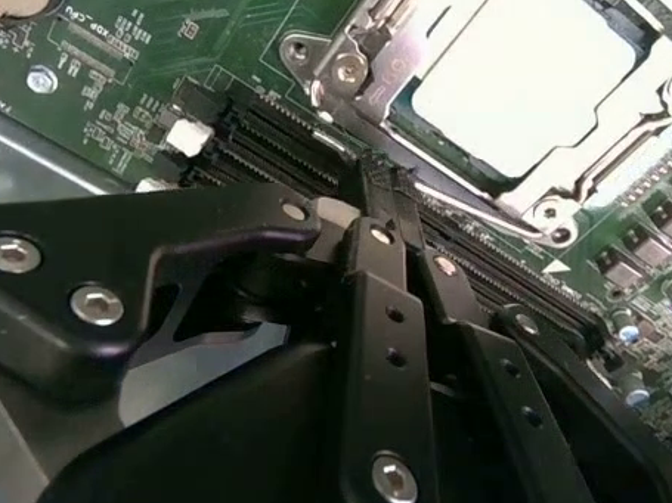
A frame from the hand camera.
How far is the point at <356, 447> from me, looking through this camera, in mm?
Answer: about 65 mm
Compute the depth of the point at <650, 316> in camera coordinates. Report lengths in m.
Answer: about 0.193 m
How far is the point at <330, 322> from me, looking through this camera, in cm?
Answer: about 9.8 cm
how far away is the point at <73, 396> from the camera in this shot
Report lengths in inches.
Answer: about 2.7 in
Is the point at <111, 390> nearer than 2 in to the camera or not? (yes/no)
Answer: no
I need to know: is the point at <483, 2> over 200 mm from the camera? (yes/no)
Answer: no
